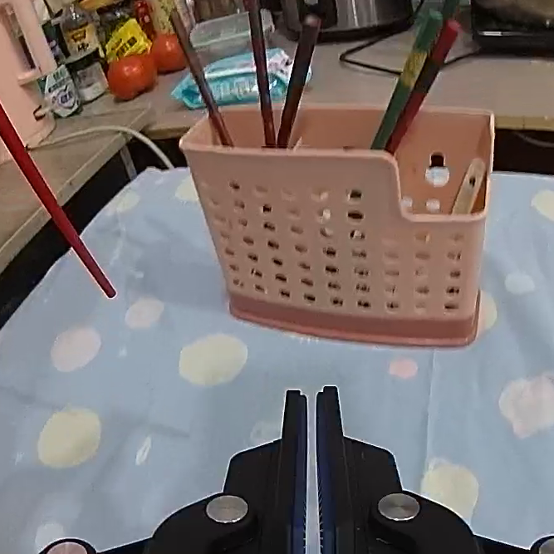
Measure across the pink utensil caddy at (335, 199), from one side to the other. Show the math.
Physical span ≈ 15.8 cm
Edge pixels: (331, 337), (338, 107)
Apparent span = √((338 - 331)² + (337 - 107)²) = 230 px
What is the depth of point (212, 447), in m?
0.305
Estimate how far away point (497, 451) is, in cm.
27.3
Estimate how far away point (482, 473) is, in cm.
26.4
